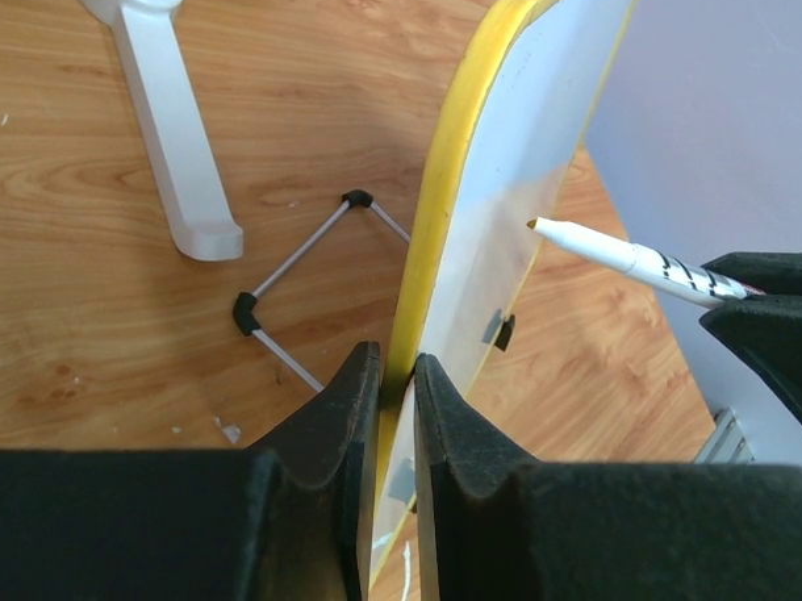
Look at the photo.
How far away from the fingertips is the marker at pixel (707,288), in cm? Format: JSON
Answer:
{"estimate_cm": 8.8}
